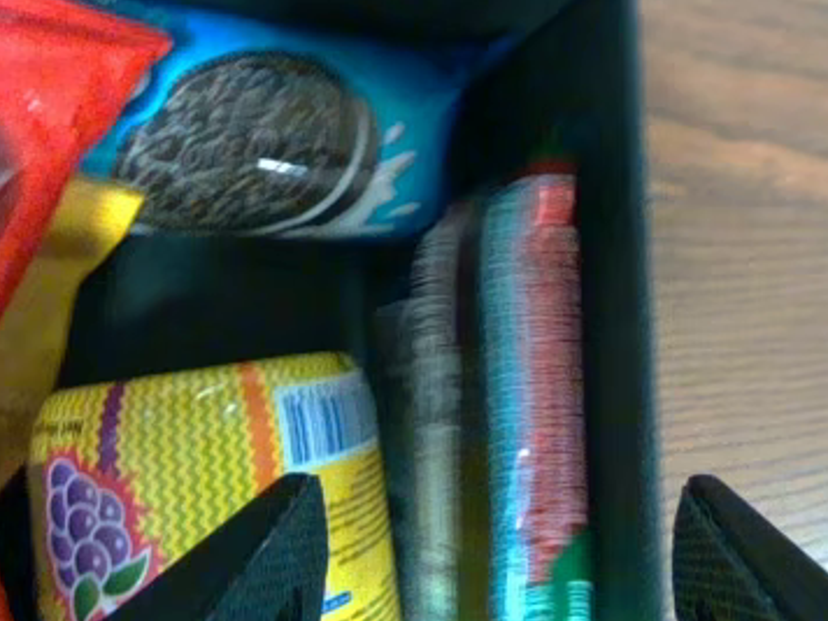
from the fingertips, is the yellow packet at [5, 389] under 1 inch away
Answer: No
